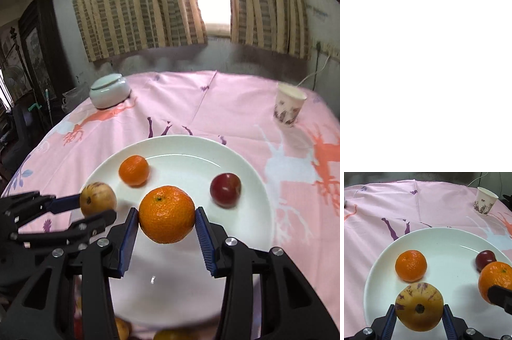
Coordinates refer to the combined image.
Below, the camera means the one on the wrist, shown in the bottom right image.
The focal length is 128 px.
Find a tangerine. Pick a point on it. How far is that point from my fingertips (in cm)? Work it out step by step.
Where the fingertips would meet: pixel (418, 308), depth ≈ 13.1 cm
Tangerine: pixel (411, 265), depth ≈ 16.8 cm
Ahead = object depth - fingertip depth = 16.8 - 13.1 = 3.7 cm
Right of the fingertips ≈ -1.0 cm
Down from the fingertips ≈ -4.6 cm
Total distance = sqrt(ahead^2 + right^2 + down^2) = sqrt(3.7^2 + (-1.0)^2 + (-4.6)^2) = 6.0 cm
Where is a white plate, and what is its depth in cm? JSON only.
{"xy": [439, 240], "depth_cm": 22.4}
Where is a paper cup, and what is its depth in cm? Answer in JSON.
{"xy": [485, 201], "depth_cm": 29.5}
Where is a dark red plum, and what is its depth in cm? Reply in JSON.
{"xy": [485, 258], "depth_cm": 18.6}
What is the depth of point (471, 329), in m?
0.08
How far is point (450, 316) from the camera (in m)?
0.10
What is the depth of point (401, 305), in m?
0.10
